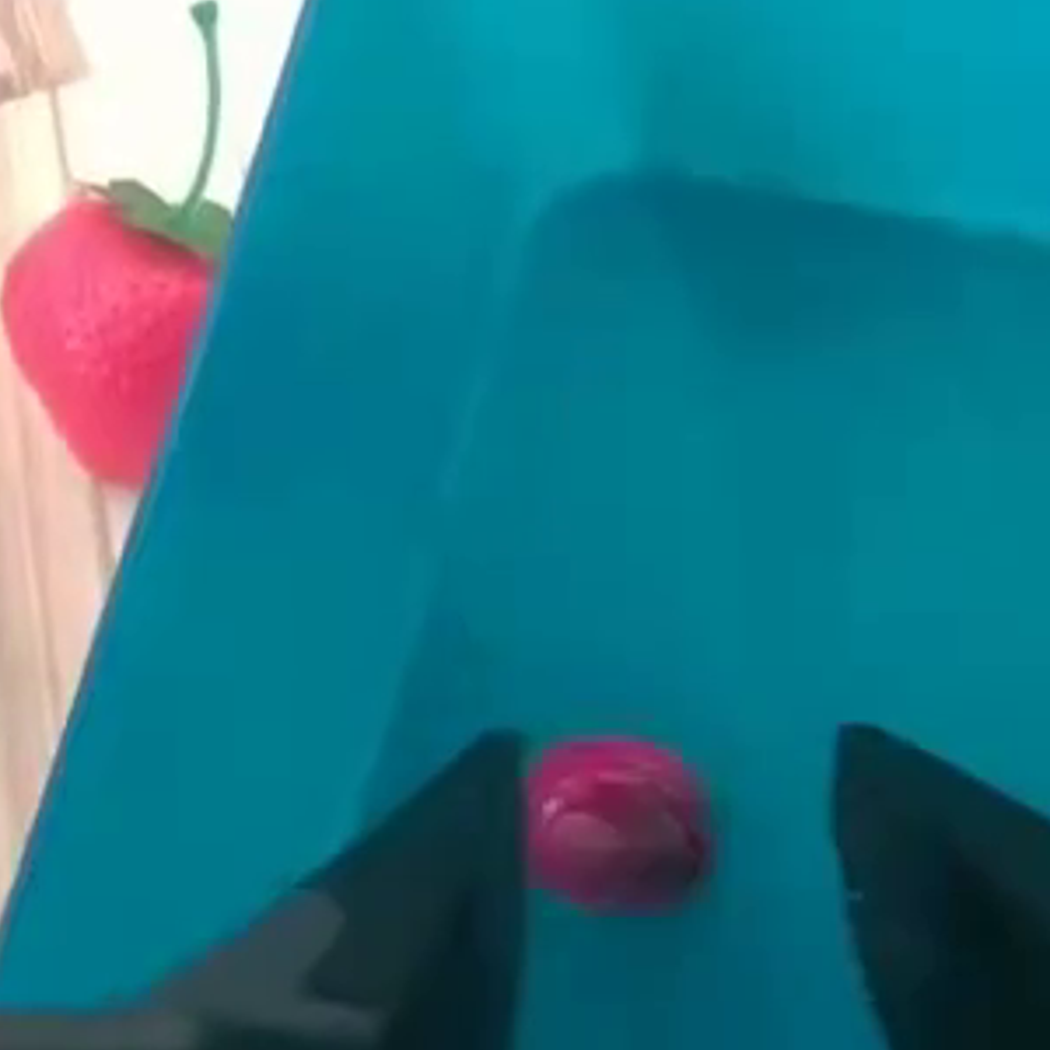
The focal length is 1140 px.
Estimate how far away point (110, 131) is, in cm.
20.2
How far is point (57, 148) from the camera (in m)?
0.203
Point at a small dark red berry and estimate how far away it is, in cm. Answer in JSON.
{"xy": [617, 824], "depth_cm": 14.6}
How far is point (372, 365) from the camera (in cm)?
15.5
